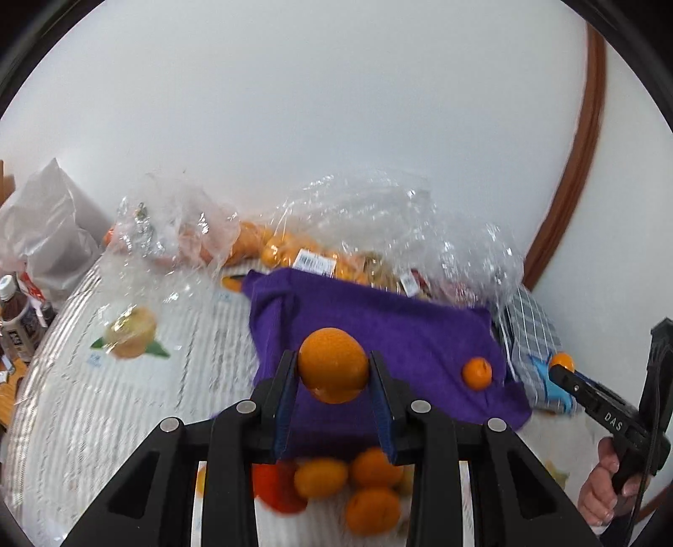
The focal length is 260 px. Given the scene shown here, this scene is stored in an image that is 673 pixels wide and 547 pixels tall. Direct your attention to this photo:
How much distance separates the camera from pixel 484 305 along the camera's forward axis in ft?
1.40

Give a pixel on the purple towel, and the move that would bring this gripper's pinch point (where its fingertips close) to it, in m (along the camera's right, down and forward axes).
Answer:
(404, 333), offset (0.101, 0.023, 0.218)

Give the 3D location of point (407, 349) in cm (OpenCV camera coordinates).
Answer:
(9.9, 7.5, 32.3)

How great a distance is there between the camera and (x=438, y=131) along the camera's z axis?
394 millimetres

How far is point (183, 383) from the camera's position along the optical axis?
19.0 cm

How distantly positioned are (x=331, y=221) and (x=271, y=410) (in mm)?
363

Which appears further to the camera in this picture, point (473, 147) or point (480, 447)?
point (473, 147)

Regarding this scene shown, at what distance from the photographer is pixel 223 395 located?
0.20 meters

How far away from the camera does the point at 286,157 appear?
1.250ft

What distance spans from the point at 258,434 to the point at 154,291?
25.9cm

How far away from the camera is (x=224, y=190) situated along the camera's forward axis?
1.270 ft

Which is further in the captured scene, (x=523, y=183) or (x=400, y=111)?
(x=523, y=183)

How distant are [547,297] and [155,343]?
88.4cm

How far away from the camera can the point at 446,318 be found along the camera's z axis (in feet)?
1.26

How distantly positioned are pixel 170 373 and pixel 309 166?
1.194 feet

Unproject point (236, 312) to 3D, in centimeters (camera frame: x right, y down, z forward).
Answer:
(-11.0, 2.4, 28.4)

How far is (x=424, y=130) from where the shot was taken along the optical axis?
0.39 meters

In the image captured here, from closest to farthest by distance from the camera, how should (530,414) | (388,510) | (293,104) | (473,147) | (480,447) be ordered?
1. (480,447)
2. (388,510)
3. (530,414)
4. (293,104)
5. (473,147)
